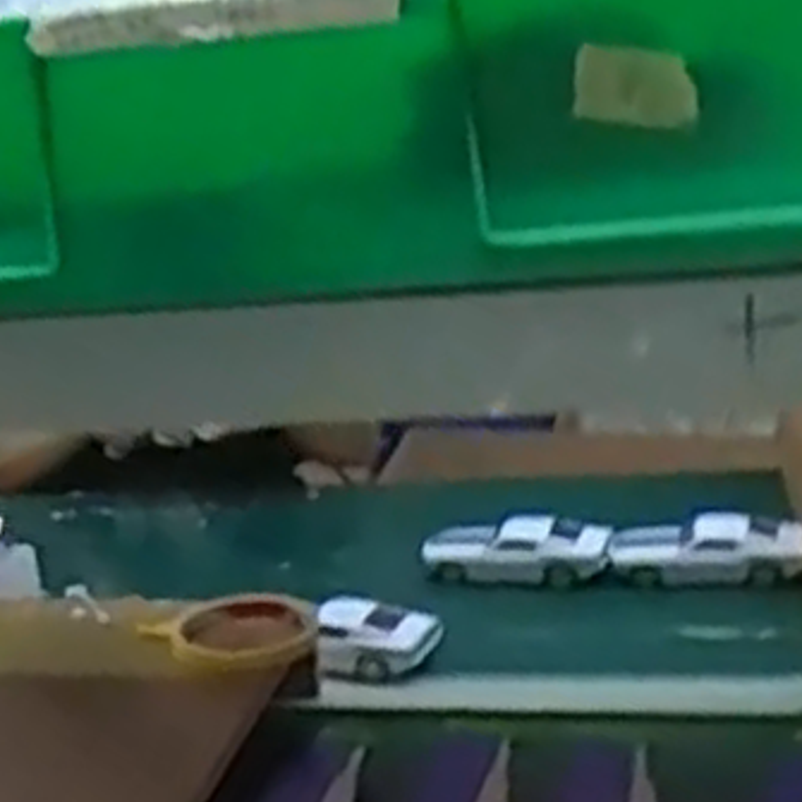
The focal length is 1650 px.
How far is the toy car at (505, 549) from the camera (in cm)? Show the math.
Edge pixels: (421, 549), (610, 549)
Physical size ~ 13.7 cm
Size in the image = 610 - 421 = 189 px
Depth = focal length * physical size / size in the image = 1650 * 13.7 / 189 = 119.6 cm
